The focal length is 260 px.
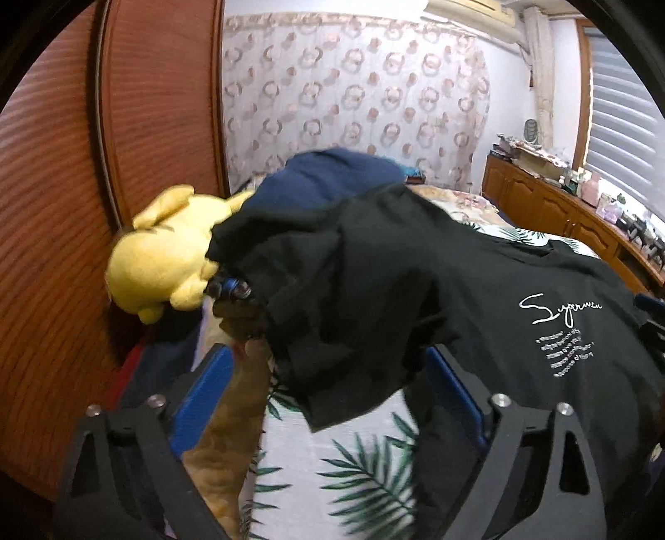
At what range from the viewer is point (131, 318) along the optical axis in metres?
0.47

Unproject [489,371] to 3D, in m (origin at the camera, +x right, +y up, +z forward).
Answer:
(0.121, -0.071, 0.156)

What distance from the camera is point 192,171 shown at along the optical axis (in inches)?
31.66

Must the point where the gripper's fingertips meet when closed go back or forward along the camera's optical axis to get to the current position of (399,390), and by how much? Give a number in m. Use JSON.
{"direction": "forward", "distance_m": 0.028}

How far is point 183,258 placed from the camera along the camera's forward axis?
43.1cm

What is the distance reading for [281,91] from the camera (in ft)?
5.11

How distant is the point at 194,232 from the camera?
50.1 cm

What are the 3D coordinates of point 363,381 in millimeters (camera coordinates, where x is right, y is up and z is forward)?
(21, -67, 151)

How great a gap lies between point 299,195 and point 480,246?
25.4 centimetres

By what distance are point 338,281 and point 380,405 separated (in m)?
0.09

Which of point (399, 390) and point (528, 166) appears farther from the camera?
point (528, 166)

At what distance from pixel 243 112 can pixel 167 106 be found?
52.45 inches

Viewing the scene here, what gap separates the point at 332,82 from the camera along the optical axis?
1.53 m

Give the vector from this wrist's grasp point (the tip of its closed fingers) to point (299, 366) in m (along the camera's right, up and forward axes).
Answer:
(-0.018, -0.018, 0.015)

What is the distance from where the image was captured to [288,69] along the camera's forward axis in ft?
4.76

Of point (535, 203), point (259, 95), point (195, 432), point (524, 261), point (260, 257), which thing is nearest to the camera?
point (195, 432)

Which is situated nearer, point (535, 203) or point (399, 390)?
point (399, 390)

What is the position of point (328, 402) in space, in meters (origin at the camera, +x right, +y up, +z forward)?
(-0.001, -0.079, 0.147)

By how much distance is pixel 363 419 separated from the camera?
14.3 centimetres

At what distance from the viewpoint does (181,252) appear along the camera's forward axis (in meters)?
0.43

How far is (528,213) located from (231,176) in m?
2.40

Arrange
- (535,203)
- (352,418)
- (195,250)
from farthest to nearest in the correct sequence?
(535,203) → (195,250) → (352,418)

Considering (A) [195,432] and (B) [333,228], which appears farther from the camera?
(B) [333,228]

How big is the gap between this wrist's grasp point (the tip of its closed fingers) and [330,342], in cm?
2.1

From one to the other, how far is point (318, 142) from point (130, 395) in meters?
1.99

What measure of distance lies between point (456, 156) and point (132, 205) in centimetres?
224.7

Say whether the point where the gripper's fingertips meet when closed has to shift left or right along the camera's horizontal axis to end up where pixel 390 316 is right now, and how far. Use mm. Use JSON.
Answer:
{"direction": "right", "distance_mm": 37}
